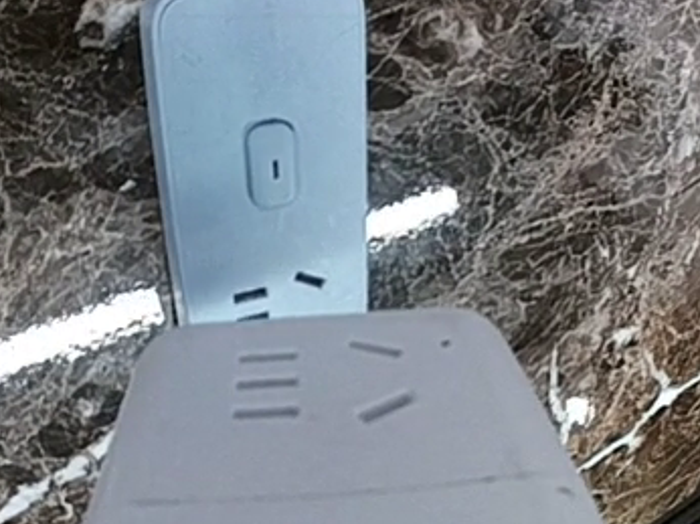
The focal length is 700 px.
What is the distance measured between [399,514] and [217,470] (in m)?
0.020

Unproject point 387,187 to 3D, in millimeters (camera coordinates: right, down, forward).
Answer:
(10, -20, 189)

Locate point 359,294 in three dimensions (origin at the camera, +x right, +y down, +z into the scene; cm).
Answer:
(0.2, 0.8, 16.6)

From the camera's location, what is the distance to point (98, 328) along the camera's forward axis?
171 mm

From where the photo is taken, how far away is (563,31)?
0.191 meters

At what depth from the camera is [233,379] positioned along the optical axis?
0.087 meters

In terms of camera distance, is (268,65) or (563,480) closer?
(563,480)

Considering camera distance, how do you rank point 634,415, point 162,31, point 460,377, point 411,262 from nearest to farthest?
point 460,377 < point 162,31 < point 411,262 < point 634,415

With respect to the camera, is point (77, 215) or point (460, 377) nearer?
point (460, 377)

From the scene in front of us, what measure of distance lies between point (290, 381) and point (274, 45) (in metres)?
0.072

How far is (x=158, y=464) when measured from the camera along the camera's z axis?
72mm

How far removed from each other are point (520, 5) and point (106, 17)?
11.1cm

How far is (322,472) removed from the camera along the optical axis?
0.070 meters

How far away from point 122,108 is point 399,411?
105 millimetres

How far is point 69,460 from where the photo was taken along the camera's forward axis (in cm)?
18.4

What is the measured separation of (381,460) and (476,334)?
31 mm

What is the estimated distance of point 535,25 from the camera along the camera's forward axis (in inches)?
7.33

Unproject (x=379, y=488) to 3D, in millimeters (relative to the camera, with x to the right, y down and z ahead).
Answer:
(3, 23, 67)

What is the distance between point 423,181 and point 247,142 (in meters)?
0.070

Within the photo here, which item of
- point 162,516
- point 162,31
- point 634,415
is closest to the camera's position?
point 162,516

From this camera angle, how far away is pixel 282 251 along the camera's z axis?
0.497 ft

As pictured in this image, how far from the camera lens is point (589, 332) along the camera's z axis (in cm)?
25.7

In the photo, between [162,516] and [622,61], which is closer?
[162,516]
